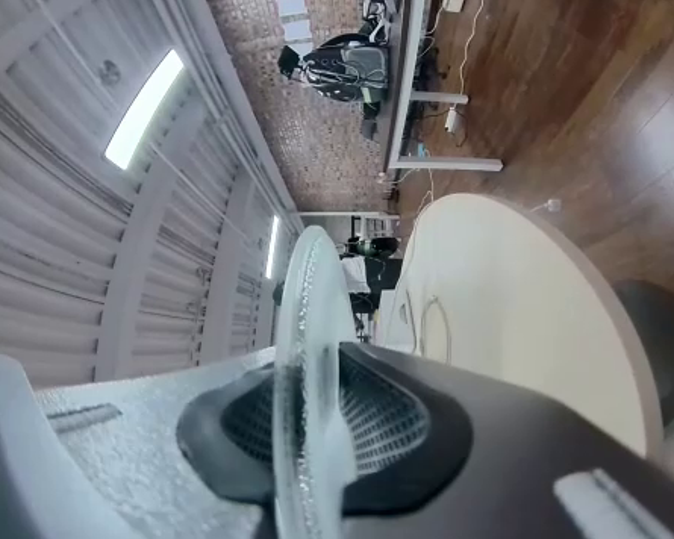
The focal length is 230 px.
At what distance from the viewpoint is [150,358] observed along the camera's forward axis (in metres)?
1.74

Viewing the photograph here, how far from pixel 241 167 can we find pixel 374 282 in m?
2.85

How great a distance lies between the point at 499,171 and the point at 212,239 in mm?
2995

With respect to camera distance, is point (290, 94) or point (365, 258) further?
point (290, 94)

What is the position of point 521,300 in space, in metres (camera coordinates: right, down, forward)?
(0.171, 0.034, 0.182)

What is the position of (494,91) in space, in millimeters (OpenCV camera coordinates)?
(864, -912, 848)

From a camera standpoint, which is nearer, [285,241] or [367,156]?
[367,156]

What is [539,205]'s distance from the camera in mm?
744

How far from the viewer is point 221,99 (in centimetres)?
189.9

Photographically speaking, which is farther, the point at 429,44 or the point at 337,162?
the point at 337,162

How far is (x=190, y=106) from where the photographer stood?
1.75m

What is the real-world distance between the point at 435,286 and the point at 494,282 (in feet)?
0.66

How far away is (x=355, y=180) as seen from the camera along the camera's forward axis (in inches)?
145.22

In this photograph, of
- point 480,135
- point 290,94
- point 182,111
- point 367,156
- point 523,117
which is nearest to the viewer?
point 523,117

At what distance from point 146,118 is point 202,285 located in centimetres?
198.4

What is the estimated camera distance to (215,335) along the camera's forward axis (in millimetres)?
2531

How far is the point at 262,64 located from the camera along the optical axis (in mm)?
1744

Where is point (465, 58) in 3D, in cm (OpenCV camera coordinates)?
(87.4, -134.2, 98.9)

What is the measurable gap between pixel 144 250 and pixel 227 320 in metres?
1.42

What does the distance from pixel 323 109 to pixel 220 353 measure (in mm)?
3197

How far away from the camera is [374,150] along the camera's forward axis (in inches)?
117.32

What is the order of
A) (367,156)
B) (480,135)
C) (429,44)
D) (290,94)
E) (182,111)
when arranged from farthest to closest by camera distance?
(367,156) → (290,94) → (182,111) → (429,44) → (480,135)

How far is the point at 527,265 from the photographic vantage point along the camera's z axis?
172mm
